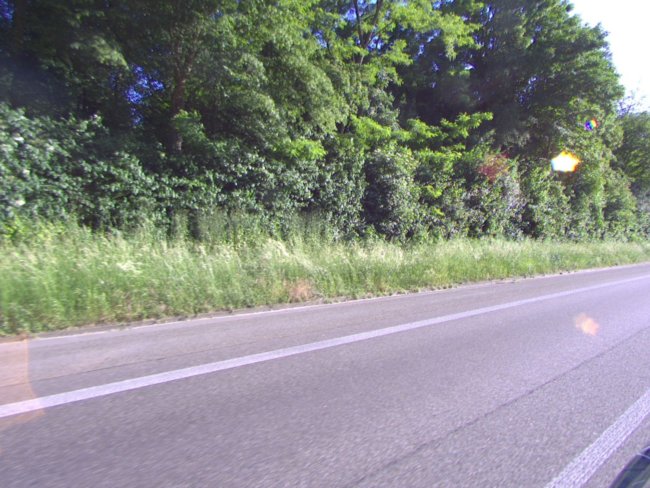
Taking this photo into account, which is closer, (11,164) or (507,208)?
(11,164)

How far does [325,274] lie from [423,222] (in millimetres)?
10965

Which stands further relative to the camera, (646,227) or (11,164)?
(646,227)

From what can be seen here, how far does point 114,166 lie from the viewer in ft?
36.8

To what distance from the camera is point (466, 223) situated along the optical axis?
2265 centimetres

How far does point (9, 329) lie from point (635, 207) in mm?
52785

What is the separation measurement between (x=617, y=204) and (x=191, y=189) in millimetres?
40105

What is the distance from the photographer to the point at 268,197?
14445 millimetres

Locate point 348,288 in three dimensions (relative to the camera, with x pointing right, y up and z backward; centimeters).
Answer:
(61, -111, -1112)

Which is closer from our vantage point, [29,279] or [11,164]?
[29,279]

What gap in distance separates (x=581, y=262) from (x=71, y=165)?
23.2m

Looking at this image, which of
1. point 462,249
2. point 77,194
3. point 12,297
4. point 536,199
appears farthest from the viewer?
point 536,199

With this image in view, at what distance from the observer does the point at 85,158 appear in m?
11.2

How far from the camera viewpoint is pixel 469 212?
2245 cm

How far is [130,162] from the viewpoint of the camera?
1134 cm

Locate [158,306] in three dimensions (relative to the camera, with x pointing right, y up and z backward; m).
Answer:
(-3.08, -1.11, -7.76)

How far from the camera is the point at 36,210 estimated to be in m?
10.0

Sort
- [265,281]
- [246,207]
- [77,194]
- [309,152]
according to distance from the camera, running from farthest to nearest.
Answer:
1. [309,152]
2. [246,207]
3. [77,194]
4. [265,281]

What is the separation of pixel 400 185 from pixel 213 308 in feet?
39.1

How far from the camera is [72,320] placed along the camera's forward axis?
6.78 m

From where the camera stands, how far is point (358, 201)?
1735 centimetres

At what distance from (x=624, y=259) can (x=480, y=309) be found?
24.4 metres

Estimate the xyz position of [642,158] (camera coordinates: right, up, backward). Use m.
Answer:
(37.62, 9.83, -52.25)
